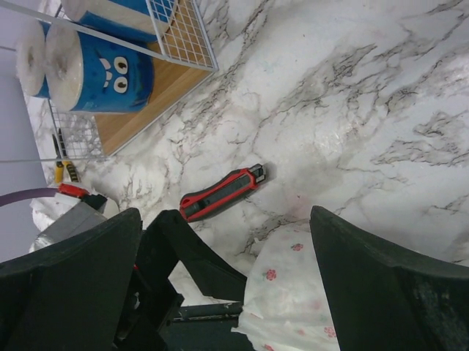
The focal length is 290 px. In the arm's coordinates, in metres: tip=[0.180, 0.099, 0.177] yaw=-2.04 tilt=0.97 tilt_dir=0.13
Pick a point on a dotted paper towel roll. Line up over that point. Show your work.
Dotted paper towel roll: at (31, 43)
Going straight down, the gripper lands at: (340, 180)
Error right in the picture ≈ -0.407 m
Error up in the picture ≈ 0.185 m
Picture right, in the arm's axes = (cos(yaw), sin(yaw)) = (cos(-2.04), sin(-2.04)) = (-0.452, -0.892)
Picture up, in the arm's axes = (-sin(yaw), cos(yaw)) = (0.892, -0.452)
Move = error right * picture right + error up * picture up = -0.407 * (-0.452, -0.892) + 0.185 * (0.892, -0.452) = (0.349, 0.279) m
New position = tip + move = (0.180, 0.099) + (0.349, 0.279) = (0.529, 0.378) m
Length of the move = sqrt(0.349^2 + 0.279^2) = 0.447 m
Lined up already (within 0.02 m)? 0.447 >= 0.02, so no
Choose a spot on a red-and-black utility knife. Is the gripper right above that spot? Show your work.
Red-and-black utility knife: at (201, 205)
Going straight down, the gripper lands at: (340, 180)
Error right in the picture ≈ -0.175 m
Error up in the picture ≈ -0.044 m
Picture right, in the arm's axes = (cos(yaw), sin(yaw)) = (cos(-2.04), sin(-2.04)) = (-0.452, -0.892)
Picture up, in the arm's axes = (-sin(yaw), cos(yaw)) = (0.892, -0.452)
Move = error right * picture right + error up * picture up = -0.175 * (-0.452, -0.892) + (-0.044) * (0.892, -0.452) = (0.040, 0.176) m
New position = tip + move = (0.180, 0.099) + (0.040, 0.176) = (0.220, 0.275) m
Length of the move = sqrt(0.040^2 + 0.176^2) = 0.180 m
Lined up (within 0.02 m)? 0.180 >= 0.02, so no
